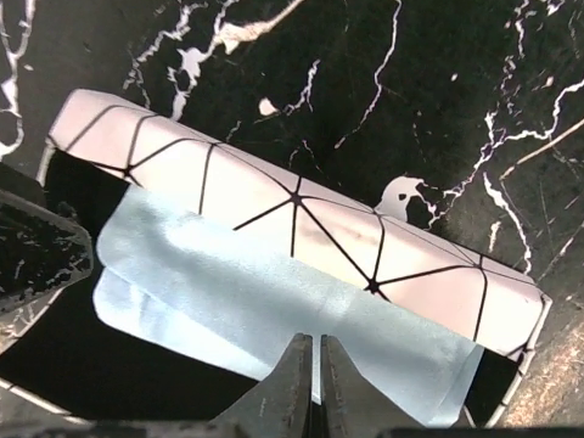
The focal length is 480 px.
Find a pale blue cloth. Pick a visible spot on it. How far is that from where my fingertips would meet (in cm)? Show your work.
Where the fingertips would meet: at (315, 346), depth ≈ 14.9 cm
Pale blue cloth: at (187, 285), depth ≈ 17.3 cm
Forward = object depth - fingertip depth = 17.3 - 14.9 = 2.4 cm
Right of the fingertips ≈ -4.7 cm
Down from the fingertips ≈ -1.9 cm
Straight-line distance = √(forward² + right² + down²) = √(2.4² + (-4.7)² + (-1.9)²) = 5.6 cm
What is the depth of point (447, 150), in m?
0.161
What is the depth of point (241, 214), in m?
0.144
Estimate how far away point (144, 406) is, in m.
0.165
